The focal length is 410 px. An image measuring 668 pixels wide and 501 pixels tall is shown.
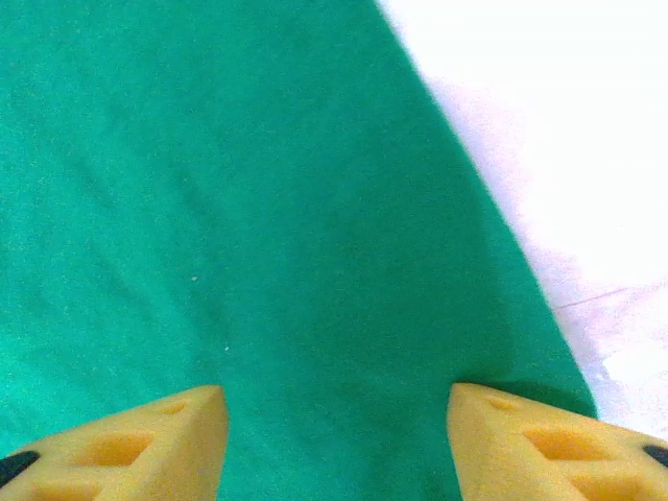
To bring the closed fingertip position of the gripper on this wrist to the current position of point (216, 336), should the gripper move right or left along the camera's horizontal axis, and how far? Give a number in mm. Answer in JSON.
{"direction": "left", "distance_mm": 33}

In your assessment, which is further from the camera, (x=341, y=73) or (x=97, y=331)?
(x=97, y=331)

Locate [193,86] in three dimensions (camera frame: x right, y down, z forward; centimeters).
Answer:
(-3.1, -3.8, 9.3)

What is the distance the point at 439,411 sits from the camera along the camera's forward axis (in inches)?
3.93

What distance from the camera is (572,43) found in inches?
2.93

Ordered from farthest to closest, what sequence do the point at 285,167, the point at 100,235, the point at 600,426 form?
the point at 100,235, the point at 285,167, the point at 600,426

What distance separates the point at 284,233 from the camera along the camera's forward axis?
99mm

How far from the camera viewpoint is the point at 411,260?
3.59 inches

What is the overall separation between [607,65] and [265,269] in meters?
0.08

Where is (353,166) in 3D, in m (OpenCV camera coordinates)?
(0.005, -0.019, 0.089)

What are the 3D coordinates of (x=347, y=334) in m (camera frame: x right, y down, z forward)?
(0.004, 0.020, 0.101)

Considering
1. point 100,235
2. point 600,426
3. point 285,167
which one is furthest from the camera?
point 100,235

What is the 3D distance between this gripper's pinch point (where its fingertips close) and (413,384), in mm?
20

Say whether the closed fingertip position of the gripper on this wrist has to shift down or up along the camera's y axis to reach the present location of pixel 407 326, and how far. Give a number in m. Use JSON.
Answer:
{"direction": "up", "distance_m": 0.018}

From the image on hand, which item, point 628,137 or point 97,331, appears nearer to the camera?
point 628,137

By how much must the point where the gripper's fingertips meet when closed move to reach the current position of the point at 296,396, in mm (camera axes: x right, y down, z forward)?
(-10, 4, 18)

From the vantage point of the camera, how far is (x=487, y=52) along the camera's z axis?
7.8cm

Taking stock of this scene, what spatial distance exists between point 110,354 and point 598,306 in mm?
133

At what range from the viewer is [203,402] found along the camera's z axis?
8.1cm

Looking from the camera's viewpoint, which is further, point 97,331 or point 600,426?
point 97,331

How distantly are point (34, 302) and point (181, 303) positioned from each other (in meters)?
0.06

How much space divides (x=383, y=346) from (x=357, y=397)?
0.055 ft

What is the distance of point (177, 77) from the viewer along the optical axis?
9.3 cm

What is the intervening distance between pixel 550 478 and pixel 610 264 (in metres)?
0.05

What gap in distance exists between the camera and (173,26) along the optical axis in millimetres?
91

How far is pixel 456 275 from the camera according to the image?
8.9 cm

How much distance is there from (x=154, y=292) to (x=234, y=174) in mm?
43
